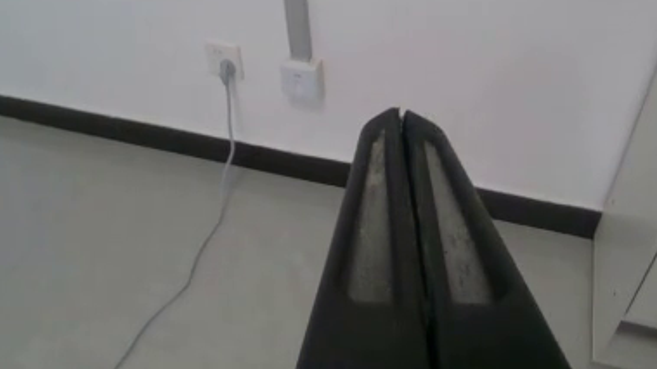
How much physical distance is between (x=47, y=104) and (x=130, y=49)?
31.2 centimetres

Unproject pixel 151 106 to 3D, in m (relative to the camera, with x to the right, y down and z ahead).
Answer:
(-0.354, -0.158, 1.145)

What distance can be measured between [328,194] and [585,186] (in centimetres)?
45.6

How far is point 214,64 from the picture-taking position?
1009 mm

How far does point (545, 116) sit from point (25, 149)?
40.68 inches

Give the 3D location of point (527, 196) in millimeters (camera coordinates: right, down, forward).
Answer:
(347, 20, 971)

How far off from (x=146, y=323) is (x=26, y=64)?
2.055 ft

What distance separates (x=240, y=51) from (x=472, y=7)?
0.404m

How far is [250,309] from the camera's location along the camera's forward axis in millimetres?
949

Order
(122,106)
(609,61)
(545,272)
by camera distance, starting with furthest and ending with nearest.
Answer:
(122,106) → (545,272) → (609,61)

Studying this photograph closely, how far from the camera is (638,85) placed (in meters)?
0.768

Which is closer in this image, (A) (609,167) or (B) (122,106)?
(A) (609,167)

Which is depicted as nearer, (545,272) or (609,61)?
(609,61)

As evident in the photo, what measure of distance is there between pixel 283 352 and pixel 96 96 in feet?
2.195

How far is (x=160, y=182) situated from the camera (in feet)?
3.721

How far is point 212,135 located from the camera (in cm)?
114.3

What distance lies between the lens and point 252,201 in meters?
1.090

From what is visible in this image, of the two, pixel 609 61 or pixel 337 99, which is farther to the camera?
pixel 337 99

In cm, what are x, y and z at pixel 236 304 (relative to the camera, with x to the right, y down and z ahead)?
(-15.2, 19.7, 95.8)

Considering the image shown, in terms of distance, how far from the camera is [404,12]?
81.9cm

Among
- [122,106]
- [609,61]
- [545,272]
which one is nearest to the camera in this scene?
[609,61]

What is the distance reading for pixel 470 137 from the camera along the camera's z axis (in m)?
0.929

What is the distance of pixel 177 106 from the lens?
1.119 m
